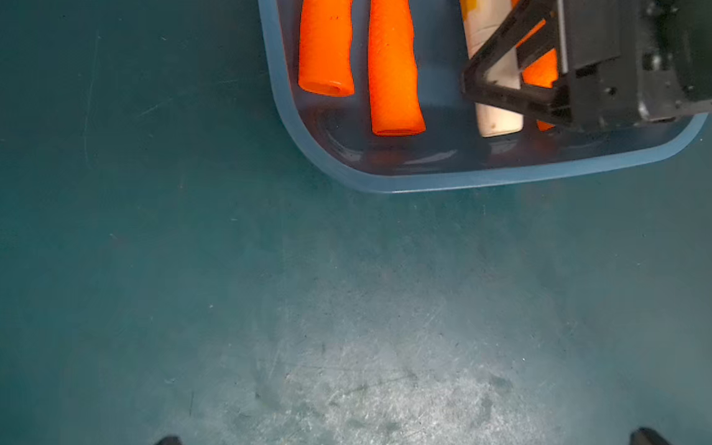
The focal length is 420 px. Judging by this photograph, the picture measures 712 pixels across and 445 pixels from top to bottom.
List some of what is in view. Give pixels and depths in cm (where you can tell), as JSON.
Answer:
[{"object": "wood-handled sickle", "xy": [487, 32]}, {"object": "dark blue tub", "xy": [382, 181], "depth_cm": 19.4}]

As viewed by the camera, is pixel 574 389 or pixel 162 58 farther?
pixel 574 389

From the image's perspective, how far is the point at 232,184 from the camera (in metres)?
0.257

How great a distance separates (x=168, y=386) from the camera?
0.249m

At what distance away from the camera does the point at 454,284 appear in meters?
0.275

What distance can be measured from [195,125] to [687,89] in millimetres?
240

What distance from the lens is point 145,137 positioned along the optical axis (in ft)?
0.826

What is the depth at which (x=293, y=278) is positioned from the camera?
261 millimetres

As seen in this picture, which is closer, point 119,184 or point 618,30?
point 618,30

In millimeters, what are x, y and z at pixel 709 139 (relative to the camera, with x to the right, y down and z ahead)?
(281, -61, 308)

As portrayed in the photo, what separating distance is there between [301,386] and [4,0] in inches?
10.12

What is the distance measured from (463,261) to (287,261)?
0.115 m

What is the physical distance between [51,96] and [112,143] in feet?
0.122

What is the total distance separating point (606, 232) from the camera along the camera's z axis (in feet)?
0.959

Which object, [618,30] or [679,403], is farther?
[679,403]

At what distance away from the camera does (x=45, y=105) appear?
245 mm

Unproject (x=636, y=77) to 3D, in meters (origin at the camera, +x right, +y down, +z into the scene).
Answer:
(0.094, -0.045, 0.133)

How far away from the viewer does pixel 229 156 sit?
0.845 feet
